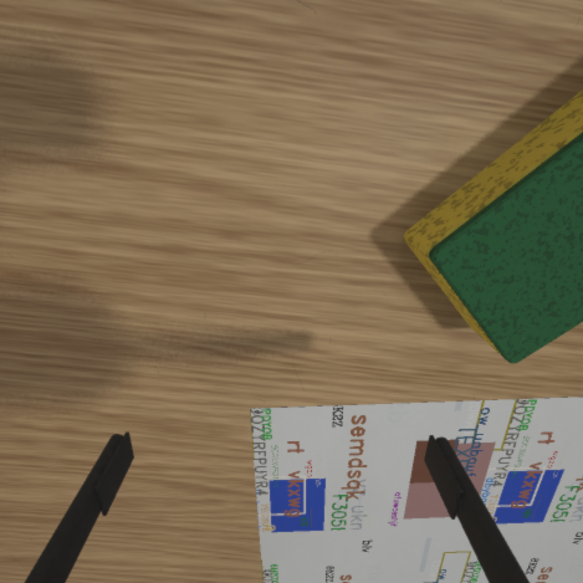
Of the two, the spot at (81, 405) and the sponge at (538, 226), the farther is the spot at (81, 405).
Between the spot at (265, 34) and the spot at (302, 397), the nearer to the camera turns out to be the spot at (265, 34).
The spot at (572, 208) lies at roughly 147mm from the camera.
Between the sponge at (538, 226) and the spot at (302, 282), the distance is 104mm.
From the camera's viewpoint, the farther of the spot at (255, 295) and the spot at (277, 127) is the spot at (255, 295).
